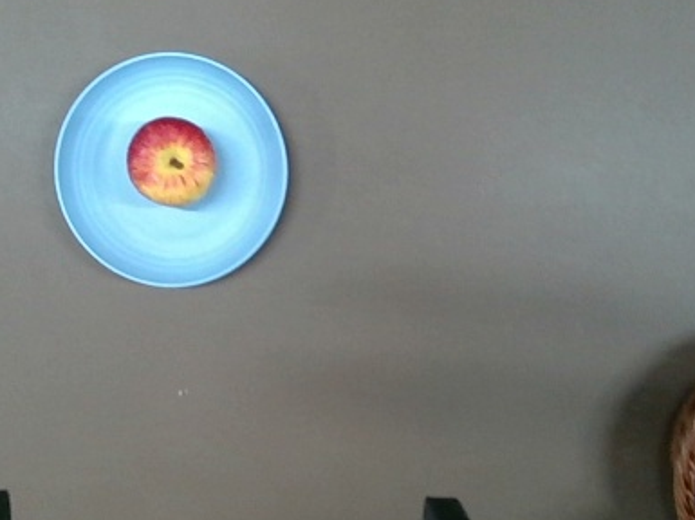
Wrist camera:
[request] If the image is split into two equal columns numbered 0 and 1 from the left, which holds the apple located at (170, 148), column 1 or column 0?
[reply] column 0
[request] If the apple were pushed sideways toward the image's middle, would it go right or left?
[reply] right
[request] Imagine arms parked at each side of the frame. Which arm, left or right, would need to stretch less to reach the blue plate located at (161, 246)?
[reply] left
